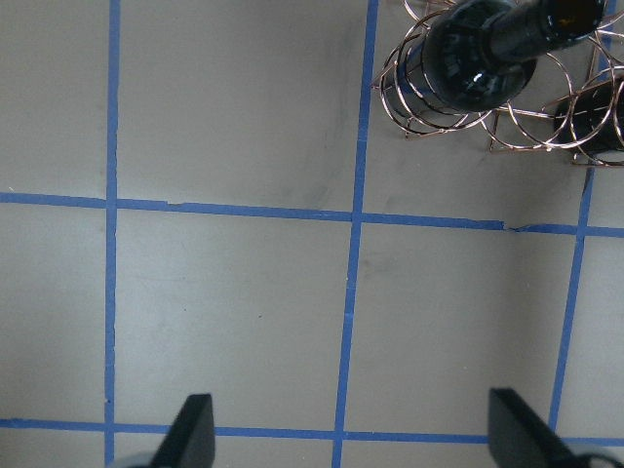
Along the camera's viewing axis, point [530, 252] is 0.47 m out.
The picture puts point [68, 323] at a depth of 0.46 m.
From the lens, point [424, 170] is about 0.45 m away.
Going straight from point [399, 293] to point [9, 88] covers 0.43 m.
Point [9, 88] appears at a camera distance of 0.42 m.
Point [25, 168] appears at a camera distance of 0.44 m.
